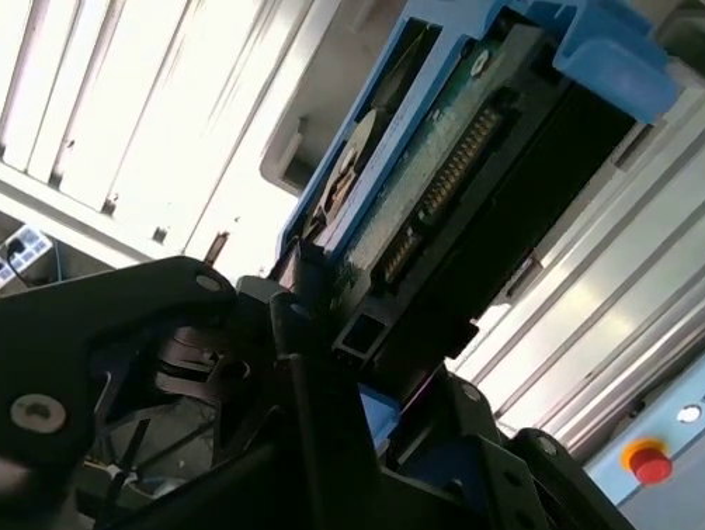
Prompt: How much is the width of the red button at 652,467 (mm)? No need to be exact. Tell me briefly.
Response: Probably around 28 mm.

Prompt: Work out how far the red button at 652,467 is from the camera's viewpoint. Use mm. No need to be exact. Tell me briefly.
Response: The depth is 440 mm.

